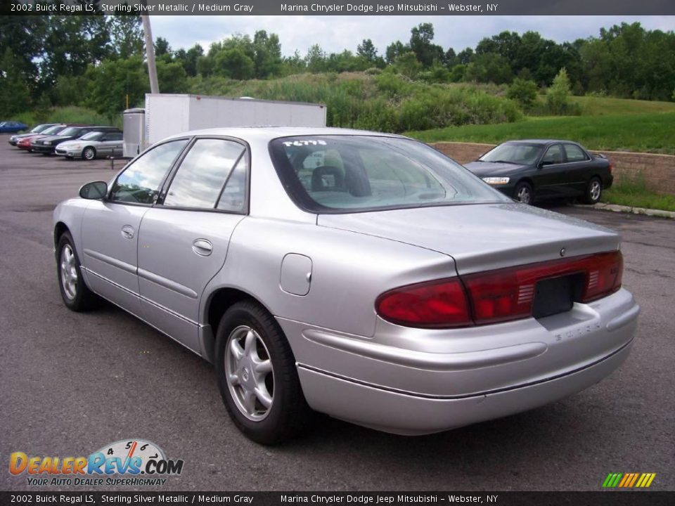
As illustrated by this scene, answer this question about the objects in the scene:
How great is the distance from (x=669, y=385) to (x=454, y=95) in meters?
32.5

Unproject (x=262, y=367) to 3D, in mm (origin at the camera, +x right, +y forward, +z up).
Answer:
(-369, 3168, -563)

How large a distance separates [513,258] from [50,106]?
76.1 meters

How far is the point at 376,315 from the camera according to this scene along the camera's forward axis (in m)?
2.62

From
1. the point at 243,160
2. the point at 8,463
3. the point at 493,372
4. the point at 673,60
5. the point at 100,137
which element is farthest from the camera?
the point at 673,60

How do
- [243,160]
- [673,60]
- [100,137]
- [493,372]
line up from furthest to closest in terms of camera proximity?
[673,60] → [100,137] → [243,160] → [493,372]

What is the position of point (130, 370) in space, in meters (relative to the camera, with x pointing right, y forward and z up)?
(-1.37, 4.26, -0.78)

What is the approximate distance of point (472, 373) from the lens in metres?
2.53

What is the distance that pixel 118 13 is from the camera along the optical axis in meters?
76.1

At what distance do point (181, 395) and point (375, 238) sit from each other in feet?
5.80

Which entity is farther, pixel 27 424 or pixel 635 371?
pixel 635 371

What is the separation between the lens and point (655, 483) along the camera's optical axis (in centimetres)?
293

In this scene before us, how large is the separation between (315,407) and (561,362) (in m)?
1.11

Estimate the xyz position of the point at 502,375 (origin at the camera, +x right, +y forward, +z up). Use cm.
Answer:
(67, 260, -50)

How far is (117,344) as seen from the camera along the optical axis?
4758 millimetres

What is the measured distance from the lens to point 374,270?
2648mm

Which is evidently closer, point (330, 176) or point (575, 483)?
point (575, 483)

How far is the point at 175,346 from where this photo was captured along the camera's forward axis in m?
4.76

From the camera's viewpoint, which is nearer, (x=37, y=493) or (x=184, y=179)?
(x=37, y=493)

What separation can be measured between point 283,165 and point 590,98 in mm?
54336

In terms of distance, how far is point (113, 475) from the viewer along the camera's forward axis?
3.02 meters

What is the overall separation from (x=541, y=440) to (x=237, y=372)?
1.62 meters

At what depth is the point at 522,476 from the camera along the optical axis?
2.98 m
